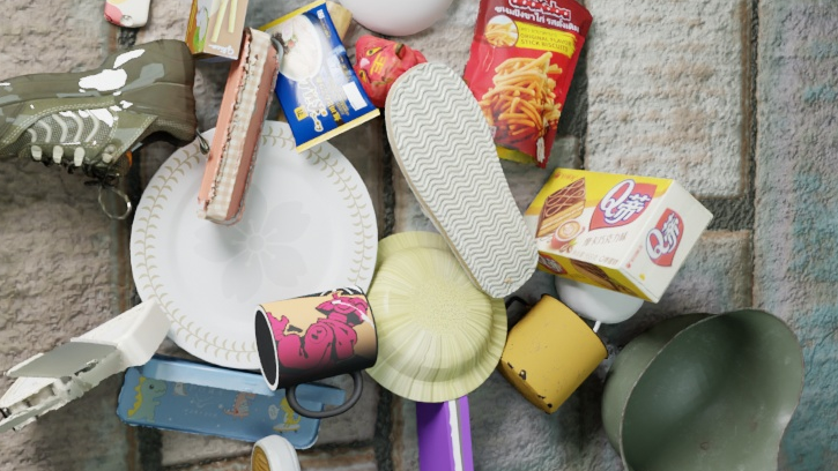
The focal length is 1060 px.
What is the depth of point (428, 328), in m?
1.085
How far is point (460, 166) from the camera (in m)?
1.061
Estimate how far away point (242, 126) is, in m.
0.961
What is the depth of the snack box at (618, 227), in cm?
111.5
